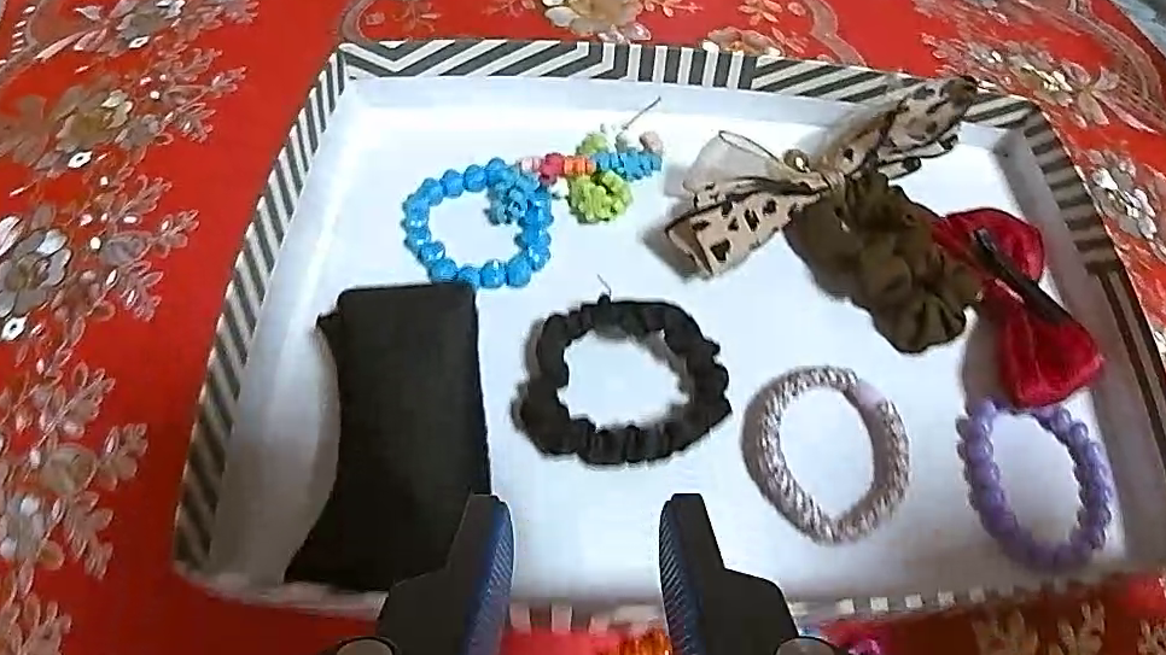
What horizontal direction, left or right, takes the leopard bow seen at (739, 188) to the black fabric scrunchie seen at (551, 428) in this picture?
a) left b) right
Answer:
a)
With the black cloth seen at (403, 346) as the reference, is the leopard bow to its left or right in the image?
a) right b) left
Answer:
a)
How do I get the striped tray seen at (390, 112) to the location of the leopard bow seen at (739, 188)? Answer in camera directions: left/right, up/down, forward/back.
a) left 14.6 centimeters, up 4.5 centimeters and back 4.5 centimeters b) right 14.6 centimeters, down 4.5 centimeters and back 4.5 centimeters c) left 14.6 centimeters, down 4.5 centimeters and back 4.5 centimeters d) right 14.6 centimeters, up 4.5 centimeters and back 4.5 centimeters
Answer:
b)
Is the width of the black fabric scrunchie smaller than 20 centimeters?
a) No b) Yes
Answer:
b)
